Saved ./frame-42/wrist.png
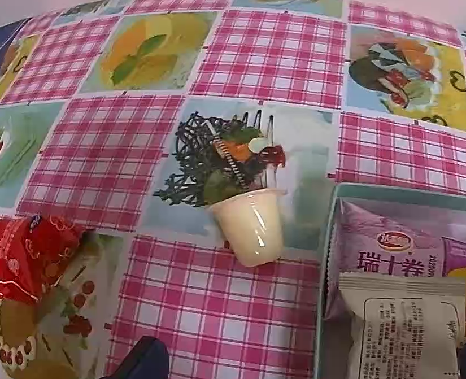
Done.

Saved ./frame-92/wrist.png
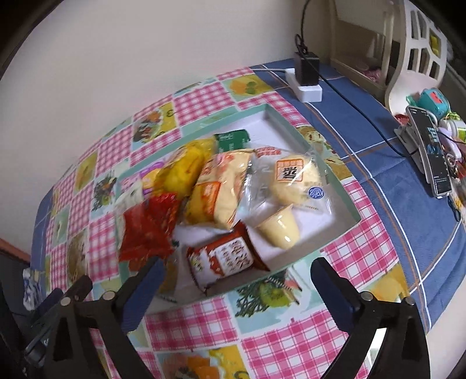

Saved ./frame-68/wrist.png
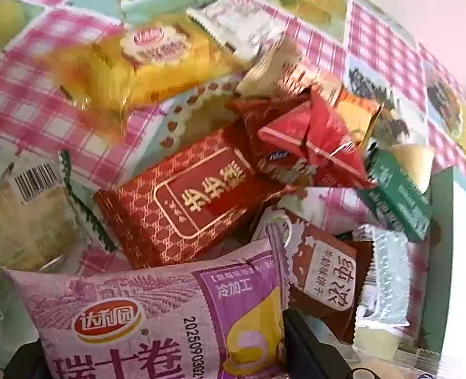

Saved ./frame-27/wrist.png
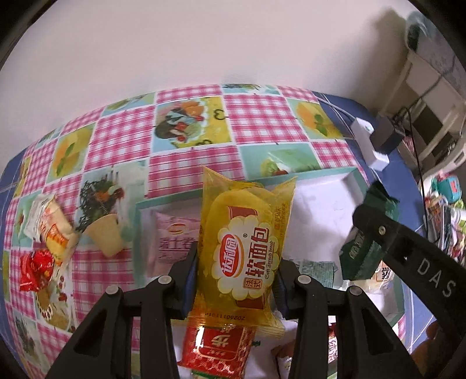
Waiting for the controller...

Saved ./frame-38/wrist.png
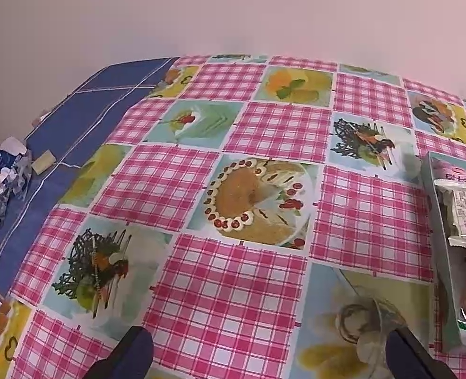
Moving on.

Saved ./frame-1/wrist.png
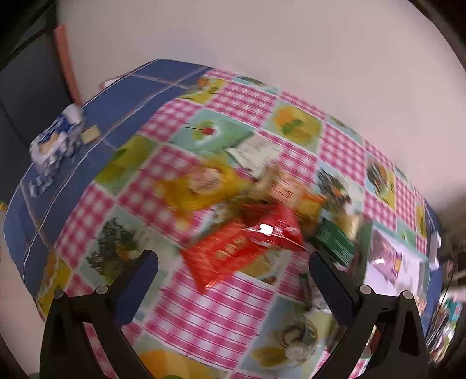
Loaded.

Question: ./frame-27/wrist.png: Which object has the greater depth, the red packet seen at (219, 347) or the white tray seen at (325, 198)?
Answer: The white tray.

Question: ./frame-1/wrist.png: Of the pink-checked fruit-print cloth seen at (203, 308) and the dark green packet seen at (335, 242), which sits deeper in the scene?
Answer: The dark green packet.

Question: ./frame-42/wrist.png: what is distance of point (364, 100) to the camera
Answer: 10.0 inches.

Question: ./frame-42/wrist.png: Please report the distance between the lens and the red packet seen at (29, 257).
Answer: 6.7 inches.

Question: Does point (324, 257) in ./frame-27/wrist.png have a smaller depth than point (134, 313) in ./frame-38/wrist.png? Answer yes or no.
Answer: Yes.

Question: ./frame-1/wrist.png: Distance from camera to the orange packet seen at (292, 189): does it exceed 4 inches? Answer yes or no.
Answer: Yes.

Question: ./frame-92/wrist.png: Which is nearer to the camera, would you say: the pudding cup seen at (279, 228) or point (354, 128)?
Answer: The pudding cup seen at (279, 228).

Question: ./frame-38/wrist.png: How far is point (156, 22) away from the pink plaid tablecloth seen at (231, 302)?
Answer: 23.7 inches.

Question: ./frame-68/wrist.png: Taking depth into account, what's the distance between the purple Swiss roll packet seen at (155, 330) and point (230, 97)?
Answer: 6.7 inches.

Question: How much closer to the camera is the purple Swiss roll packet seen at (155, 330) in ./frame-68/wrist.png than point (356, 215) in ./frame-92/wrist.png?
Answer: 3.2 inches.

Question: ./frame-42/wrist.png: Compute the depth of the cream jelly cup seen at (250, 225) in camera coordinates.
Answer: 7.1 inches.

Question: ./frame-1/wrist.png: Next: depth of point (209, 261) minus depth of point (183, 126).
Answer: -3.8 inches.

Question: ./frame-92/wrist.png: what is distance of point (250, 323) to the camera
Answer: 6.4 inches.

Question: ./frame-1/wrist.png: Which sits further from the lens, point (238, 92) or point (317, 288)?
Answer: Point (238, 92).

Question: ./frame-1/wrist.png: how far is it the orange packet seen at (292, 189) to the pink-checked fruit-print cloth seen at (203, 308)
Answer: 7.2 inches.

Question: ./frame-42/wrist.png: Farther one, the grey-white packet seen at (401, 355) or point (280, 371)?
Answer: Point (280, 371).

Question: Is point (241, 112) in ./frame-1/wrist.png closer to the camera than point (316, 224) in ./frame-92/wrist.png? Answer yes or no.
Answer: No.

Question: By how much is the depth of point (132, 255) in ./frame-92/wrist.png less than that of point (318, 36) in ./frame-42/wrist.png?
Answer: 5.7 inches.

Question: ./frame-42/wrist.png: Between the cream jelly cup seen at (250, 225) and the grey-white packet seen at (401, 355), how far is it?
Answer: 3.9 inches.

